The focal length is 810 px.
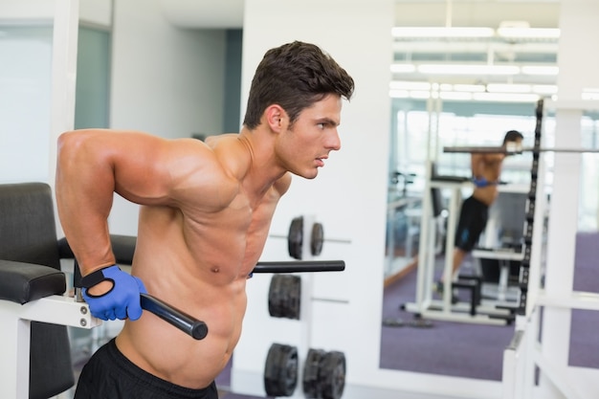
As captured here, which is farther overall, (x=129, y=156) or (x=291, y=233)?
(x=291, y=233)

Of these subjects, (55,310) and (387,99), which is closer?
(55,310)

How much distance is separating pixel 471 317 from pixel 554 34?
2096mm

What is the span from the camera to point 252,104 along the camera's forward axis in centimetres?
159

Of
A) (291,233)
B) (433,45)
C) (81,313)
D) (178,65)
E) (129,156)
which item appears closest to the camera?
(129,156)

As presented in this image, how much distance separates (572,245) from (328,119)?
2.41 m

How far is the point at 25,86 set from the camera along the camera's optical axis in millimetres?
2891

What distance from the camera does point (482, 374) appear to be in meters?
4.36

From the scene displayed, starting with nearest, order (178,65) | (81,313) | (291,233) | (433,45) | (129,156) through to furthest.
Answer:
(129,156) < (81,313) < (291,233) < (433,45) < (178,65)

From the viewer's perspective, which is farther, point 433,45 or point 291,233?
point 433,45

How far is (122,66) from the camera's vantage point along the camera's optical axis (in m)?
4.74

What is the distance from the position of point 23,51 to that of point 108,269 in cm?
165

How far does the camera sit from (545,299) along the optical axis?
352 centimetres

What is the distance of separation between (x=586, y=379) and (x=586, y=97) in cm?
127

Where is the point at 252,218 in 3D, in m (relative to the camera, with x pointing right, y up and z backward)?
(-0.10, -0.04, -1.75)

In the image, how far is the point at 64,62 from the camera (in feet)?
8.96

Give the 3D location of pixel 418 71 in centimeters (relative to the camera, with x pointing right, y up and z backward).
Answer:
(67, 72, -455)

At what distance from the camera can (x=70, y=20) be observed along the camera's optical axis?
273 centimetres

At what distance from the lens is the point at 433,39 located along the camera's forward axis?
4504mm

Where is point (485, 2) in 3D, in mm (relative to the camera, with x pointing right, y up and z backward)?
(934, 989, -4055)

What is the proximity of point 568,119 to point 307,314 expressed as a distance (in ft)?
4.67

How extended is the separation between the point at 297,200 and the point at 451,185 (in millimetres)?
1461

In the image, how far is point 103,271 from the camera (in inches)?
59.3
